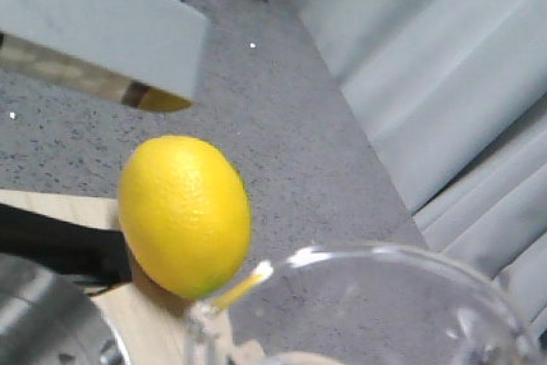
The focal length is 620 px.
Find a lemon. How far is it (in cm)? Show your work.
Pixel: (184, 215)
Opposite edges: (149, 140), (221, 284)
Span in the image = sqrt((221 - 149)^2 + (284 - 140)^2) = 161 px
Actual span ≈ 8.1 cm
Distance = focal length * actual span / span in the image = 620 * 8.1 / 161 = 31.2 cm
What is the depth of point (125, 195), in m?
0.308
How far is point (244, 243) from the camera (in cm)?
32.5
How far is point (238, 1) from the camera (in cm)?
68.5
